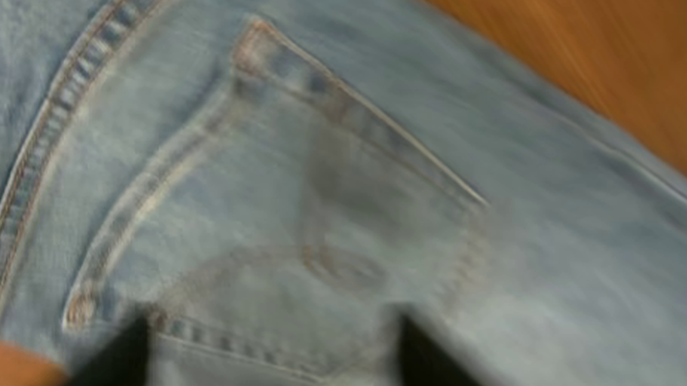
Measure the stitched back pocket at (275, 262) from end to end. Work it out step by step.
Real span: about 14.1 cm
Endpoints: (211, 349), (387, 115)
Span in pixels = sqrt((387 - 211)^2 + (349 - 115)^2) = 293 px
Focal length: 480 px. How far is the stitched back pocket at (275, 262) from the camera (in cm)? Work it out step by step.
Distance = focal length * real span / span in pixels = 480 * 14.1 / 293 = 23.1 cm
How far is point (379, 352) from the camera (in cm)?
24.5
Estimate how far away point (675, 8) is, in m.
0.212
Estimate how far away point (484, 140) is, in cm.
22.1
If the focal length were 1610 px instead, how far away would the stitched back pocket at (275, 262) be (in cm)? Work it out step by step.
Distance = focal length * real span / span in pixels = 1610 * 14.1 / 293 = 77.5 cm
